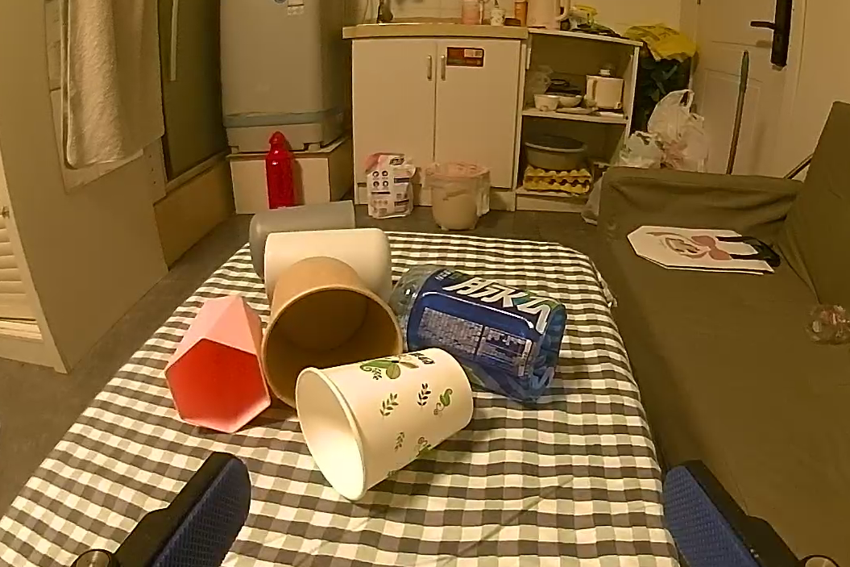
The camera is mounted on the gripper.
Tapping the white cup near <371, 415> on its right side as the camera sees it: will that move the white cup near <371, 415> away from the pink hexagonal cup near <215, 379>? no
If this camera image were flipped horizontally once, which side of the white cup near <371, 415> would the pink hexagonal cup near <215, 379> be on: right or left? right
